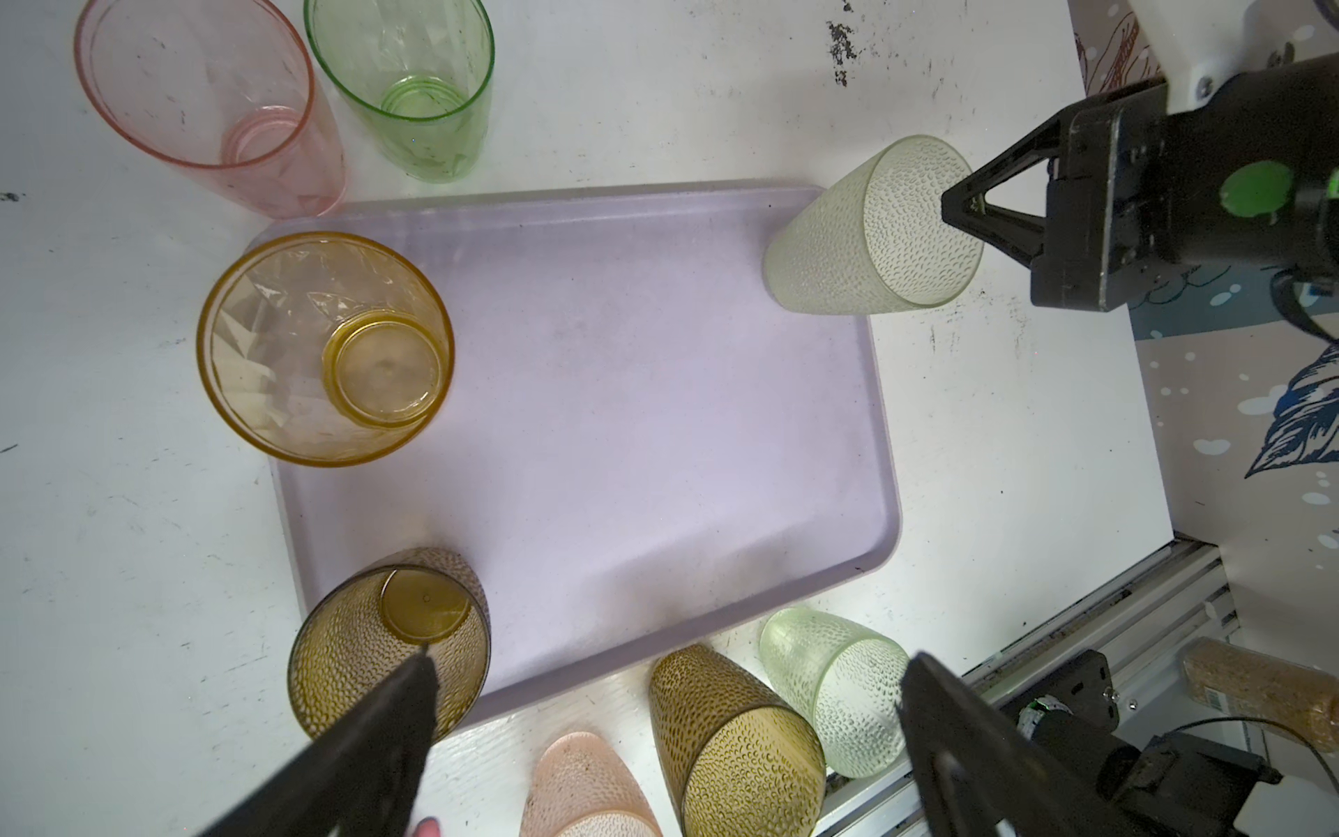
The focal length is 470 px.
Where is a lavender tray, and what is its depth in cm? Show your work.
Location: (616, 405)
Opposite edges: (280, 488), (879, 383)
Size in the image = √((879 − 280)² + (488 − 383)²) = 608 px
Physical size ≈ 38.4 cm
Distance = focal length × physical size / size in the image = 470 × 38.4 / 608 = 29.7 cm
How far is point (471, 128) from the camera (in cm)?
23.4
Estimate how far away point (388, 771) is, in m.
0.081
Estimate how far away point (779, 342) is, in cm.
34.0
